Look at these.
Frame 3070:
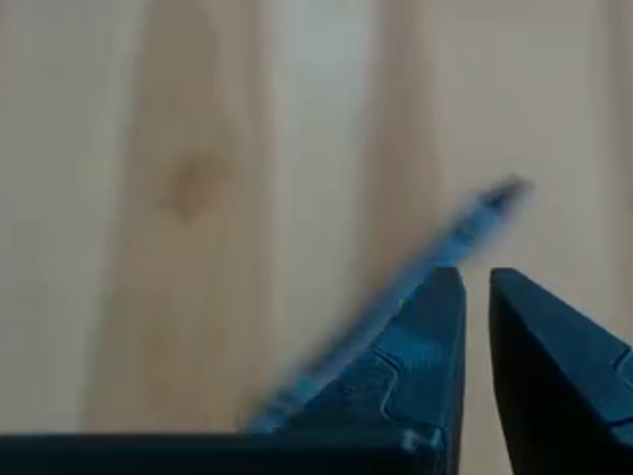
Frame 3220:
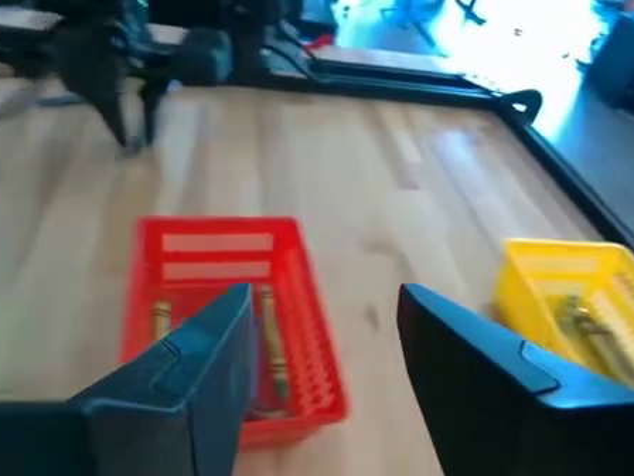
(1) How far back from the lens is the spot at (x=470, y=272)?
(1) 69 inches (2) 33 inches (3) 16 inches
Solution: 3
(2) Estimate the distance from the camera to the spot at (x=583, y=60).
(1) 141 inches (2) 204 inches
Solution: 1
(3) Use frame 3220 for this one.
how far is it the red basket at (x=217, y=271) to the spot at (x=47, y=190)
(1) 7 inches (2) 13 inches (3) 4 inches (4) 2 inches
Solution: 1
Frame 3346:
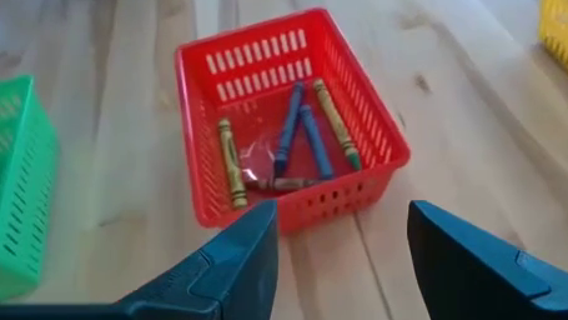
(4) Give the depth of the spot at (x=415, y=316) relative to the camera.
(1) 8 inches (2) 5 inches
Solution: 1
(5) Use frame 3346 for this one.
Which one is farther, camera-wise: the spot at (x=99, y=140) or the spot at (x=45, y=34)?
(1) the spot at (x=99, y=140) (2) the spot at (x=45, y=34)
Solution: 2
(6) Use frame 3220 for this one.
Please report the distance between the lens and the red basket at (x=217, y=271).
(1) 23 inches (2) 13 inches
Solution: 2
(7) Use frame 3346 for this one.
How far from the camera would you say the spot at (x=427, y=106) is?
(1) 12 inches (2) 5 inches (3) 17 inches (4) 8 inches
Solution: 1
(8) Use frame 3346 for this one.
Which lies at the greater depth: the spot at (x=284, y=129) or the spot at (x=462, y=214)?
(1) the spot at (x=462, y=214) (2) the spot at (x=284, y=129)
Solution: 2
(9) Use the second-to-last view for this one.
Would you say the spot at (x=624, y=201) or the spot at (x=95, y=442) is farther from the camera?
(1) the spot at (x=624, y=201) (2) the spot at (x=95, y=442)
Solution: 1
